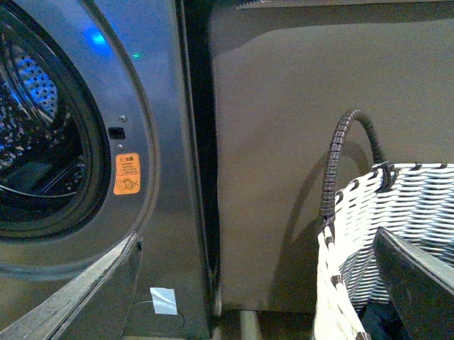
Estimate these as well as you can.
To center on the white woven basket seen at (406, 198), the arm must translate right.
The approach depth from the fingertips to the white woven basket is about 223mm.
The separation between the fingertips and the dark handle measures 214mm.
